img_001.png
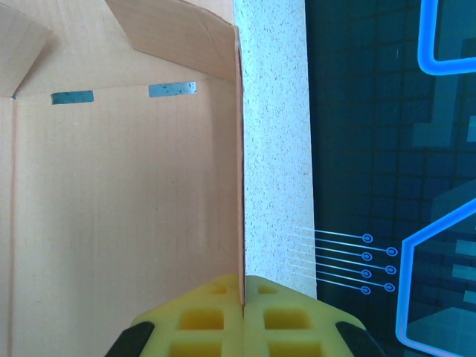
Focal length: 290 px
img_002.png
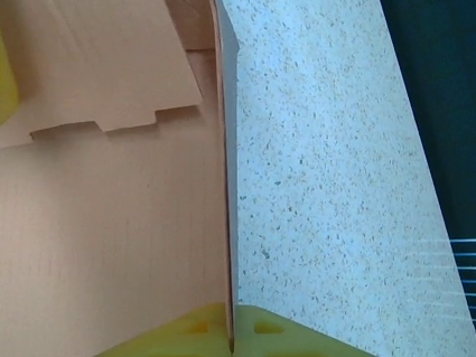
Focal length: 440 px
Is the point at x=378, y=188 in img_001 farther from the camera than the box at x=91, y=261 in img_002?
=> Yes.
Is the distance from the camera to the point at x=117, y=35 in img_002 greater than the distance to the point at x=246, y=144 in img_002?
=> No.
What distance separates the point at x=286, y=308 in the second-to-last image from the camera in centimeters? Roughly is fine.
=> Approx. 7 cm.
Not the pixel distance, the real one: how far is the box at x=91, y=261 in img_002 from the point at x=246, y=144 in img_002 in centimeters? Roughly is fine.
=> Approx. 15 cm.
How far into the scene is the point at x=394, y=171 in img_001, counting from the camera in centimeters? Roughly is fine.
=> Approx. 44 cm.
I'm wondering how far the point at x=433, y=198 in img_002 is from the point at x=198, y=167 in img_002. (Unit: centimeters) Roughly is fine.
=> Approx. 43 cm.
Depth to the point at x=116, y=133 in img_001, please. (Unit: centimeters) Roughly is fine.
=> Approx. 11 cm.
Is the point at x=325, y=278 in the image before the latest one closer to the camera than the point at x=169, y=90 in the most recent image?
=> No.
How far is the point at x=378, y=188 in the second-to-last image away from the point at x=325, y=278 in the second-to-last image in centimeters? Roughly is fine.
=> Approx. 22 cm.
